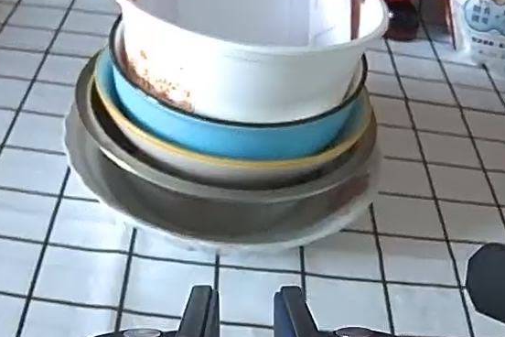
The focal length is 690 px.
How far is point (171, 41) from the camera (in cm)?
30.7
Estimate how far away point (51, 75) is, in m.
0.489
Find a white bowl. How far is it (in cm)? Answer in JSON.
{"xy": [205, 76], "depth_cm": 31.1}
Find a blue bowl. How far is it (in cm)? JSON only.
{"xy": [246, 142], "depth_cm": 32.3}
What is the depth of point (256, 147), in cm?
32.3
